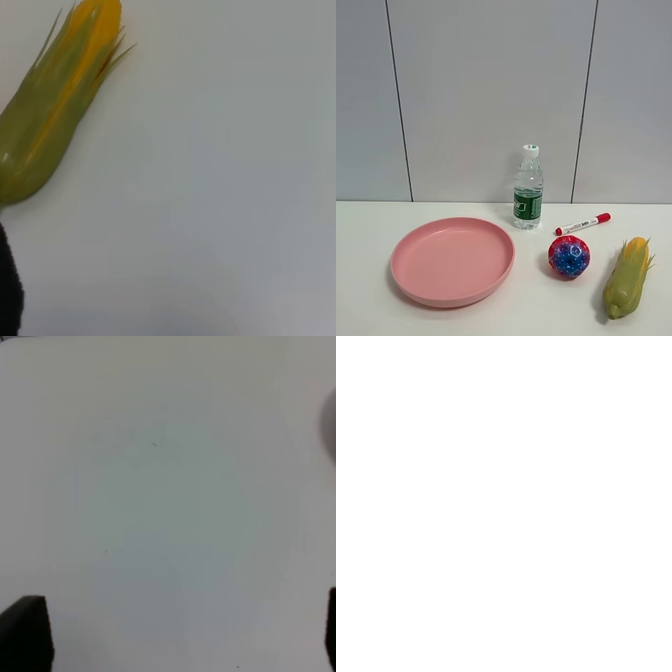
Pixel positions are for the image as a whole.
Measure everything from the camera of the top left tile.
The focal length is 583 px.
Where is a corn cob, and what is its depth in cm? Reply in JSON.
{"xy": [49, 110], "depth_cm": 42.7}
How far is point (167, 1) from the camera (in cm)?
53.9
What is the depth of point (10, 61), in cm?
50.9
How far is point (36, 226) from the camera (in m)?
0.412
